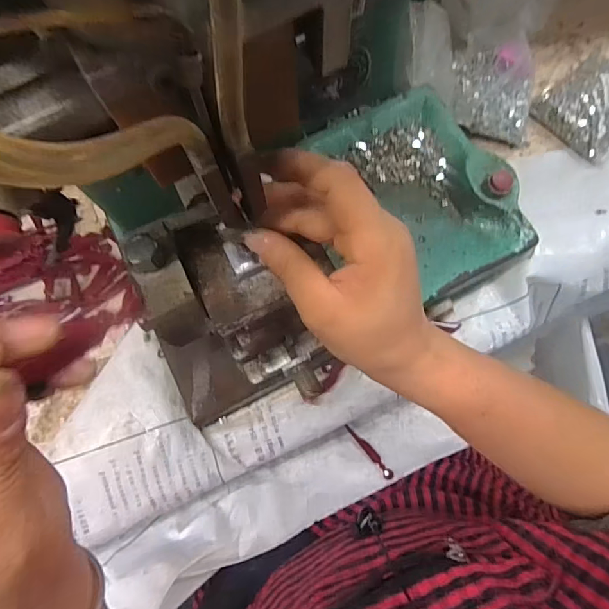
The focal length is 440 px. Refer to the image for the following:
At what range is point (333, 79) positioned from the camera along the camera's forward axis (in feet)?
1.187

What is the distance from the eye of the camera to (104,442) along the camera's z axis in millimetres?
395

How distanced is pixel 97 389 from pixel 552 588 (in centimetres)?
37.3

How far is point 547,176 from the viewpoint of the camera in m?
0.474

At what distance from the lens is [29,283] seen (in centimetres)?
45.5

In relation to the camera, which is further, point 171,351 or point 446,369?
point 171,351

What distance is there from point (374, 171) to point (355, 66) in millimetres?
92

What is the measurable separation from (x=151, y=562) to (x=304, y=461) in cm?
17.6

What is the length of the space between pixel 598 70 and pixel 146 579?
69.6 centimetres

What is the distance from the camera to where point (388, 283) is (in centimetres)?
21.8

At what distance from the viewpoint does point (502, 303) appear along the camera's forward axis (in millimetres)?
439

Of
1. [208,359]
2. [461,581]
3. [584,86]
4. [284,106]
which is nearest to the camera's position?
[284,106]

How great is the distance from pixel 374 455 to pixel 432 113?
1.183 ft

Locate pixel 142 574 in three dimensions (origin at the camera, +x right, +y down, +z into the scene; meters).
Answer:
(-0.152, 0.254, 0.426)

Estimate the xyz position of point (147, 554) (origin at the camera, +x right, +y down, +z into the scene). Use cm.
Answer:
(-15.6, 24.9, 45.0)

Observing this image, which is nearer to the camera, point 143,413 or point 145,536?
point 143,413

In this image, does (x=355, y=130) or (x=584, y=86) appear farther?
(x=584, y=86)

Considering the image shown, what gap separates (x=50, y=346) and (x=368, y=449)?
0.417m

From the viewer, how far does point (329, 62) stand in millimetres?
167

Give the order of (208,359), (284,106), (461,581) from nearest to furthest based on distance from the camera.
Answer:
(284,106)
(461,581)
(208,359)

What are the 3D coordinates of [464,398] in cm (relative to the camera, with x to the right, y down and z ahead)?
(9.5, 5.5, 26.1)

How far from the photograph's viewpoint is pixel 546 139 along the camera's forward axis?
487 millimetres

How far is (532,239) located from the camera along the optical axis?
38.6 centimetres
